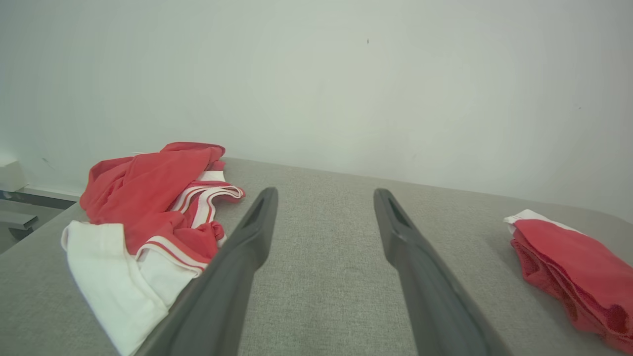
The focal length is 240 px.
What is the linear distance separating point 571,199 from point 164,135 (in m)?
1.181

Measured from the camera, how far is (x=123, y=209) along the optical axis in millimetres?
258

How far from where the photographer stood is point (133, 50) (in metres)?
0.547

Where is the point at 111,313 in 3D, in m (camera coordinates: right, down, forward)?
(-0.150, 0.091, 0.167)

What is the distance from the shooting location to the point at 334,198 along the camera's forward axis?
0.368 metres

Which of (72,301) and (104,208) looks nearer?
(72,301)

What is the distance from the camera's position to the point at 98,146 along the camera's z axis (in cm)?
65.2

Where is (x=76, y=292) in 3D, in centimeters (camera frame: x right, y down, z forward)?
(-21.1, 9.1, 19.9)

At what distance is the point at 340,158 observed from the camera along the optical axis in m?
0.653

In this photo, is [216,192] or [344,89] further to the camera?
[344,89]

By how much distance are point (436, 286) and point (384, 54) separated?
1.937ft

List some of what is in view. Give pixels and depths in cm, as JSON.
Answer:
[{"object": "folded garment", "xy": [568, 251], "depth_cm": 24.8}, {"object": "crumpled garment", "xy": [148, 192], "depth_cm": 27.6}]

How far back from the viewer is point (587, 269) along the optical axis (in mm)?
228

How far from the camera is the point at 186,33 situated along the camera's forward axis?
1.737ft

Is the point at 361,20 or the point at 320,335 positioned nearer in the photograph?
the point at 320,335

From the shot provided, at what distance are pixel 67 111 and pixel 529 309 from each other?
1.012 m

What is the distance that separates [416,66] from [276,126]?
14.14 inches

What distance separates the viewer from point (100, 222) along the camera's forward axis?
0.244 meters
